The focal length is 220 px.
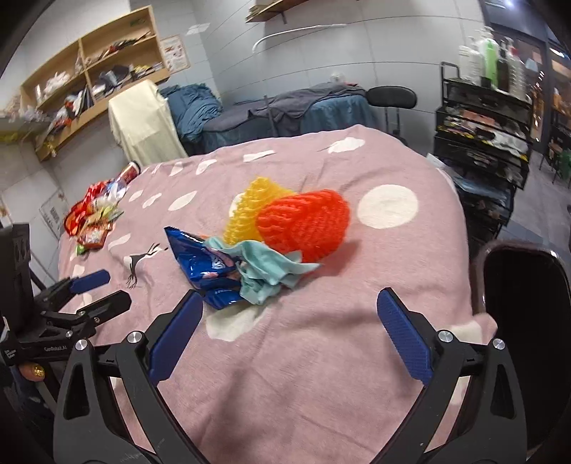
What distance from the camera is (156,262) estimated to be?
0.788ft

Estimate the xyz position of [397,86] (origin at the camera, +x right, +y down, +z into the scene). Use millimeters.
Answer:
(602, -815, 929)

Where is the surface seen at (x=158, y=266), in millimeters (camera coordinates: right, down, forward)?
(-161, 43, 233)

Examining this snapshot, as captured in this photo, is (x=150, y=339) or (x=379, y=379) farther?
(x=379, y=379)

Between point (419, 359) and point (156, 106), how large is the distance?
1850 millimetres

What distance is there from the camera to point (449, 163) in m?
0.632

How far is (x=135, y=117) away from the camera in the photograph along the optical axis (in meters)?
1.158

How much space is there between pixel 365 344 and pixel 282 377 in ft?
0.182

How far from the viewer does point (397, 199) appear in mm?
219

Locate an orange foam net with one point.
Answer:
(307, 225)

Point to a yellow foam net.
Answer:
(250, 210)

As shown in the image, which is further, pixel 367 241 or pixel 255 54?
pixel 255 54

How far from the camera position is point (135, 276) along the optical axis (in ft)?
0.788

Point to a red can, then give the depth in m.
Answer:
(129, 171), 0.817 m

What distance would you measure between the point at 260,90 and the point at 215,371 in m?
2.362

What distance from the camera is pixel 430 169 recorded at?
266 millimetres

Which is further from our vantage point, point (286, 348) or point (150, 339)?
point (286, 348)

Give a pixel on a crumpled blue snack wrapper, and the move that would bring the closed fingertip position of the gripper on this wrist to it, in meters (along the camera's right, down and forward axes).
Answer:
[200, 264], offset (-0.089, -0.004, 0.074)

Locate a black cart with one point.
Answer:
(481,117)

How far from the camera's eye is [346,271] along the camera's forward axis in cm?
18.1

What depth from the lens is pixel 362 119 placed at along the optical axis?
1.061m

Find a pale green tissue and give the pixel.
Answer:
(267, 271)

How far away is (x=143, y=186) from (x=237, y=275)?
0.756 metres
